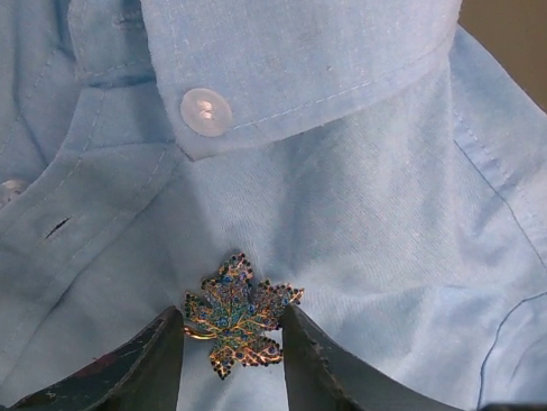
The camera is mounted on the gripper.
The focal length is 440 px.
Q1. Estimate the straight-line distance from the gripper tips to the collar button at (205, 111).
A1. 3 inches

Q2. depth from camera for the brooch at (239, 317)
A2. 6 inches

